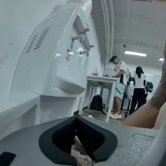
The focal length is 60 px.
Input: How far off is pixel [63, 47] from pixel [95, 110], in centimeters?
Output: I'd say 195.4 cm.
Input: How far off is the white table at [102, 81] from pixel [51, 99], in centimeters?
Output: I'd say 105.2 cm.
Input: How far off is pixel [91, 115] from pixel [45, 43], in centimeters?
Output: I'd say 149.6 cm.
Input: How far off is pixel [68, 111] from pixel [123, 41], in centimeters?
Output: I'd say 459.8 cm.
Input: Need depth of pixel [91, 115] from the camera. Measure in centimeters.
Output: It's 135.6 cm away.
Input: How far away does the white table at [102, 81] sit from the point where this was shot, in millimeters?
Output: Its depth is about 1143 mm.
